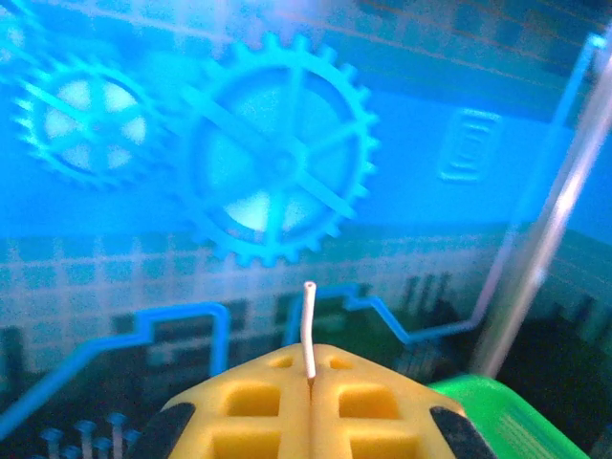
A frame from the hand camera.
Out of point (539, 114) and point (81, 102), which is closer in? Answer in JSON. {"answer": "point (81, 102)"}
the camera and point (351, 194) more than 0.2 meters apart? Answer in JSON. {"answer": true}
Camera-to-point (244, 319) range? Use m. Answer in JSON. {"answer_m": 0.538}
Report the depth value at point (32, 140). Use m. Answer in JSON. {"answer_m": 0.338}
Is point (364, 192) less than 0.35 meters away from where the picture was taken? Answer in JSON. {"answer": false}
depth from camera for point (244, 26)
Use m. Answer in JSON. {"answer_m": 0.380}
